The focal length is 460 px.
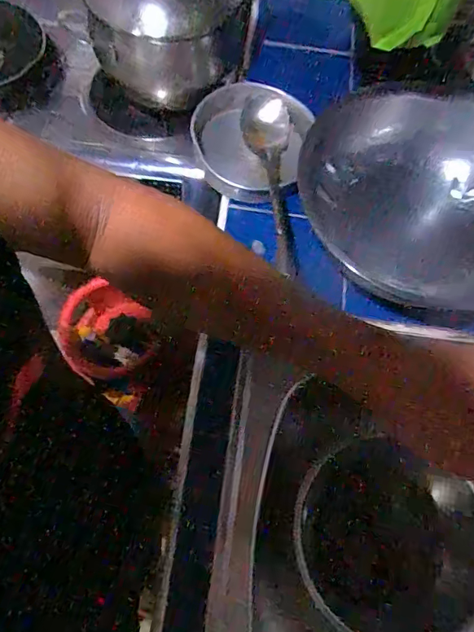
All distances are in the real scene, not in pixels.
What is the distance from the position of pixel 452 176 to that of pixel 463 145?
0.050m

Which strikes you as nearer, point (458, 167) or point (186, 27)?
point (186, 27)

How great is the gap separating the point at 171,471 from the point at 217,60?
2.096 ft

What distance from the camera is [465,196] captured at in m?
0.760

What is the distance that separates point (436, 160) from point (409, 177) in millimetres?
50

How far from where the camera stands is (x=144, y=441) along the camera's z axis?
0.491 metres

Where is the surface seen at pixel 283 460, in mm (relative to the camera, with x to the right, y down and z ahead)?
(68, 211, 677)

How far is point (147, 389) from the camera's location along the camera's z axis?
0.477 metres

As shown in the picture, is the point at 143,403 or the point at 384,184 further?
the point at 384,184

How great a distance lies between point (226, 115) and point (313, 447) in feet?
1.833

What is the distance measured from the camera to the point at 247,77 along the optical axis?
76.5 cm

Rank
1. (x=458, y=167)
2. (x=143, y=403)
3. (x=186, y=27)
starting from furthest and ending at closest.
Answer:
(x=458, y=167), (x=186, y=27), (x=143, y=403)

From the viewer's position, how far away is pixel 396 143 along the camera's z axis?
75.5 centimetres

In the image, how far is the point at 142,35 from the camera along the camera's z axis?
2.192 feet

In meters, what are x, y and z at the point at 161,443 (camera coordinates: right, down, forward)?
(-0.083, 0.141, 0.511)

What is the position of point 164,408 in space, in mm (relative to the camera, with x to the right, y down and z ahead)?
(-78, 99, 496)

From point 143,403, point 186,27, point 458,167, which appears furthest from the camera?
point 458,167

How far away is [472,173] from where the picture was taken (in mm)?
740

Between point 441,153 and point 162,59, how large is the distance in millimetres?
463

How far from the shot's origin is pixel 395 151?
767 mm

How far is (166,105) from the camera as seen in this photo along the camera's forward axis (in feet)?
2.558

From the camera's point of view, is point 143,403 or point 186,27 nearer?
point 143,403

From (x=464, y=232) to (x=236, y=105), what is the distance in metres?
0.447
